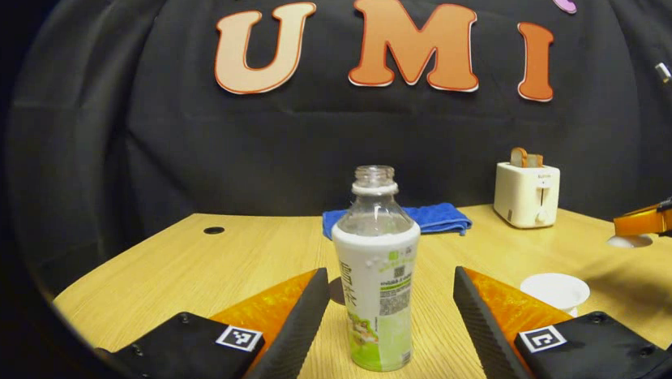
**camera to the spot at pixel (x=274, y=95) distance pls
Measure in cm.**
62.5 centimeters.

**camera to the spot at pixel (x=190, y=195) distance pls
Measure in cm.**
71.0 centimeters.

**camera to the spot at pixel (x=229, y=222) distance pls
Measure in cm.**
69.3 centimeters.

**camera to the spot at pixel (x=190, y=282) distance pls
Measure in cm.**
38.3 centimeters.

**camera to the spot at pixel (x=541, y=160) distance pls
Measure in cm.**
50.3 centimeters.

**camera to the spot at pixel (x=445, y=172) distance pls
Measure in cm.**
67.1 centimeters.

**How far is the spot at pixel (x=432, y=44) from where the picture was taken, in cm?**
56.4 centimeters.

